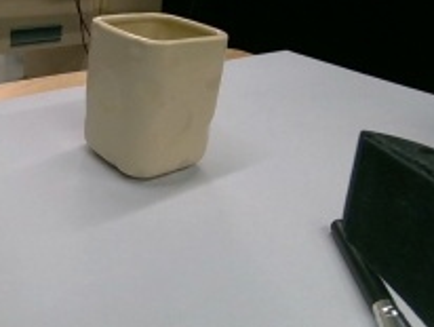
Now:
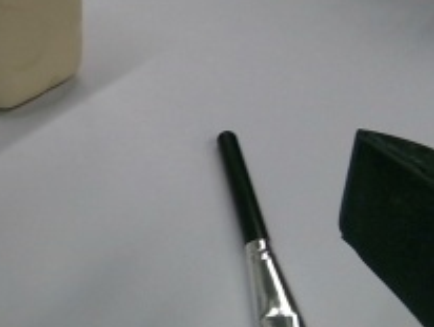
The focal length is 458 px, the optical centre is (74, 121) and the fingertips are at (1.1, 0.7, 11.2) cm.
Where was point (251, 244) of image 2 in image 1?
[378, 303]
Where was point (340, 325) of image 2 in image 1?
out of view
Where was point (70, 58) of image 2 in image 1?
[199, 148]
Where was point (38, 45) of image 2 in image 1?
[181, 129]
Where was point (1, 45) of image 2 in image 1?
[157, 121]
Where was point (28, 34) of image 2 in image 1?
[177, 118]
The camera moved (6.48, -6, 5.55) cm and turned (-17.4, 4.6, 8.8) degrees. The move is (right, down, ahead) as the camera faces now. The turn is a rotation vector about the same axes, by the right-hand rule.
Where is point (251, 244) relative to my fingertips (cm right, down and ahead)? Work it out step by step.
In image 1: (378, 303)
Lens distortion: small
Corrected for the turn = (378, 303) rotated by (17.4, -4.6, -8.8) degrees = (325, 111)
Parallax in y = 111 - 244 = -133 px
Pixels from centre = 111 - 121 = -10 px
Depth = (focal length · move down - pixels from centre · move ahead) / parallax = (458 · (-6) - (-10) · 5.55) / (-133) = (-2748 - (-55.5)) / (-133) = -2692.5 / (-133) = 20.2 cm
Right of the camera = (x - centre x) · depth / focal length = (251 - 74) · 20.2 / 458 = 7.8 cm
Down from the camera = (y - centre y) · depth / focal length = (244 - 121) · 20.2 / 458 = 5.4 cm
From the fingertips = (right, down, depth) - fingertips = (7.8, 5.4, 20.2) - (1.1, 0.7, 11.2) = (6.7, 4.7, 9.0) cm
Between the fingers? no
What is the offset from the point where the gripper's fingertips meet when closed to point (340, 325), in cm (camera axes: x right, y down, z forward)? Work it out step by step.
In image 1: out of view, so can't triangulate
Estimated depth ≈ 18.3 cm
Right of the camera ≈ 10.8 cm
Down from the camera ≈ 8.3 cm
From the fingertips = (right, down, depth) - fingertips = (10.8, 8.3, 18.3) - (1.1, 0.7, 11.2) = (9.7, 7.6, 7.1) cm
Between the fingers? no
